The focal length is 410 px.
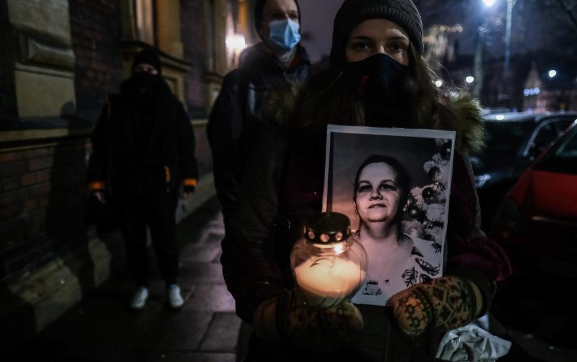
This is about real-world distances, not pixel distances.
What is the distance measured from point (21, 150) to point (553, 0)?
46.2 feet

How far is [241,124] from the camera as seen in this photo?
240 cm

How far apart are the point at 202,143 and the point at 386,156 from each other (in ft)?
22.7

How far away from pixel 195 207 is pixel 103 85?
9.54 feet

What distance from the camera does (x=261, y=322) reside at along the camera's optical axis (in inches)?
37.4

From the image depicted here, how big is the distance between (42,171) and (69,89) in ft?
2.45

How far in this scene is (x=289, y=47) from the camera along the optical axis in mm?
2580

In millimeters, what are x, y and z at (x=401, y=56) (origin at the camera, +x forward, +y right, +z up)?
(1214, 335, 367)

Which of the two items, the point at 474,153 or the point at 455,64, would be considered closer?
the point at 474,153

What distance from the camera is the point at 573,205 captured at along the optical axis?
3066mm

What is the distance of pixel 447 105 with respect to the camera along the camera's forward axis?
116 centimetres

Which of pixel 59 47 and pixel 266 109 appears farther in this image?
pixel 59 47

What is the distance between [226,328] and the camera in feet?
10.1

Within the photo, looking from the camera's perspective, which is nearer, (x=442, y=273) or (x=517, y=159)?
(x=442, y=273)

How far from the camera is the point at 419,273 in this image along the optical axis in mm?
1034

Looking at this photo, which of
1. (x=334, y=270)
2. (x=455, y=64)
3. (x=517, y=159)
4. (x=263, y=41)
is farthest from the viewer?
(x=455, y=64)

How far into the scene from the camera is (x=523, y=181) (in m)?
3.53

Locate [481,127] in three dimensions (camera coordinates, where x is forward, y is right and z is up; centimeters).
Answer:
(119, 56, 16)

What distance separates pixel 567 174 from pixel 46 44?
4229mm

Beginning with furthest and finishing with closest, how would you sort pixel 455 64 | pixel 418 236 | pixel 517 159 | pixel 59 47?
pixel 455 64
pixel 517 159
pixel 59 47
pixel 418 236

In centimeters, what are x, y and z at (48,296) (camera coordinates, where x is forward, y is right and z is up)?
(301, -176, -85)

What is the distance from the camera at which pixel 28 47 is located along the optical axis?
288 centimetres

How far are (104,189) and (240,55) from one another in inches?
57.2
